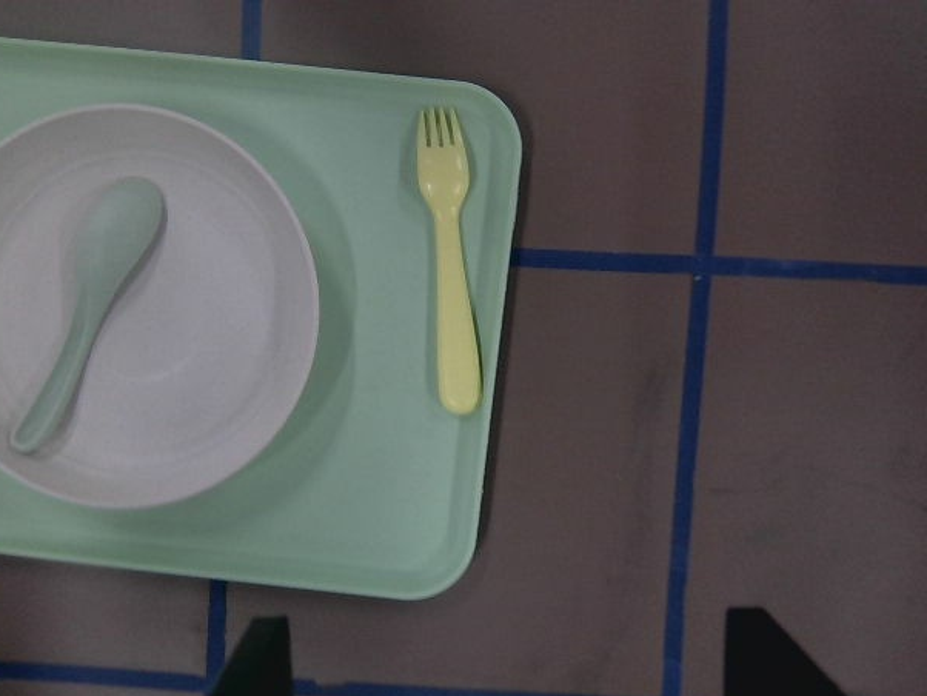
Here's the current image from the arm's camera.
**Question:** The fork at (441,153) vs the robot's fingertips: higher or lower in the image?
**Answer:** higher

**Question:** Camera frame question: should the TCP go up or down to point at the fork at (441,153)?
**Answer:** up

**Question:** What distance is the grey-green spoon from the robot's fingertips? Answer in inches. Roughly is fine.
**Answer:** 12

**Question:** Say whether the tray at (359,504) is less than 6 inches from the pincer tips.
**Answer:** nope

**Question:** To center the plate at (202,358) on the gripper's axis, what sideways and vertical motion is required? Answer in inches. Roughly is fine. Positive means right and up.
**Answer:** (-6, 2)

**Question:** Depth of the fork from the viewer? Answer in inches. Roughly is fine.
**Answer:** 14

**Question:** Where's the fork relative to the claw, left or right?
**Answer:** left

